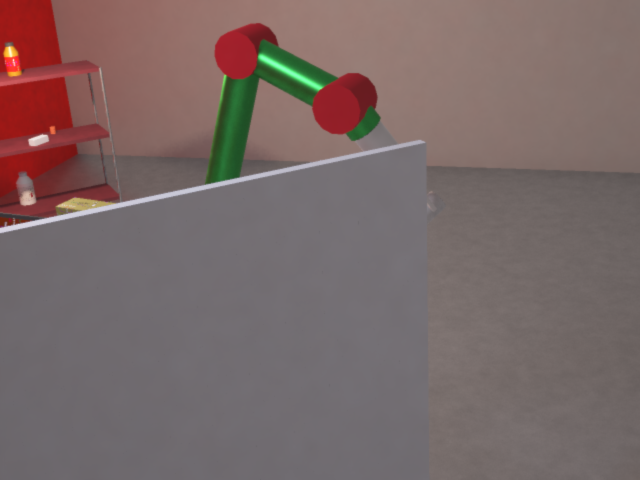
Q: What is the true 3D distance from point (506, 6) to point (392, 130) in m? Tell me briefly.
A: Close to 0.98 m.
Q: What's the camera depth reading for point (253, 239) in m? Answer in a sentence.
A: Point (253, 239) sits about 1.35 m away.
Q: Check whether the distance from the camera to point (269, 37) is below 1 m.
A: No.
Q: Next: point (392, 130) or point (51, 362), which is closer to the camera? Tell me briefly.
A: Should be point (51, 362).
